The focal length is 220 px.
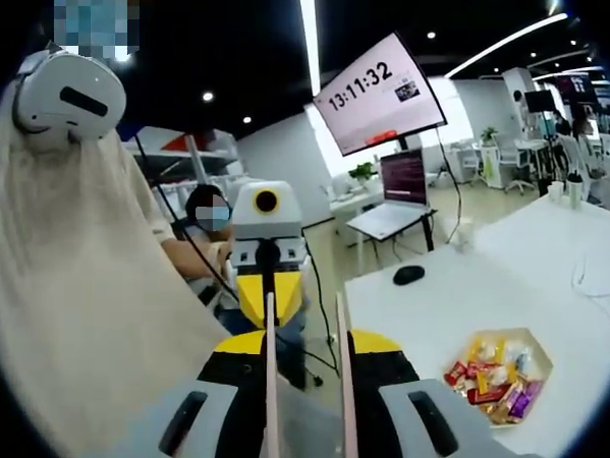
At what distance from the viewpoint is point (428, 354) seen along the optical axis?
0.313 metres

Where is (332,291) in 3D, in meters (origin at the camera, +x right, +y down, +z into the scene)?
(0.274, 0.627, 2.081)

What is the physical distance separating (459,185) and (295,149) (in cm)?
358.9

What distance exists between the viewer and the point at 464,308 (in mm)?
364

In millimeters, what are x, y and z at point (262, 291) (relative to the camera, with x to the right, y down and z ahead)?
(-30, 44, 144)

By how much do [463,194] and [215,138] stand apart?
428.9 centimetres

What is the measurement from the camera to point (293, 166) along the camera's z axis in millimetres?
4422

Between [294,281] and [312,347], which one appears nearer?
[294,281]

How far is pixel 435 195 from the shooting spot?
143.42 inches

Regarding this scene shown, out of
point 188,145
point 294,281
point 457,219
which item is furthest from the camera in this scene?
point 457,219

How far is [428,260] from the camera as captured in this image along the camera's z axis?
620 mm

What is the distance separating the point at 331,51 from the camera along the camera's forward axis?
2465 mm

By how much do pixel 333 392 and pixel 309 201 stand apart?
3.906 m

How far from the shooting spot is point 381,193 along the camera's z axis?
2012 millimetres

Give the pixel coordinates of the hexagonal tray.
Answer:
(496, 373)

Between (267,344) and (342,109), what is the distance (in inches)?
37.70

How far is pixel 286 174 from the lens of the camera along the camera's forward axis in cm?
447.7

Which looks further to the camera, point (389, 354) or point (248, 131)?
point (248, 131)
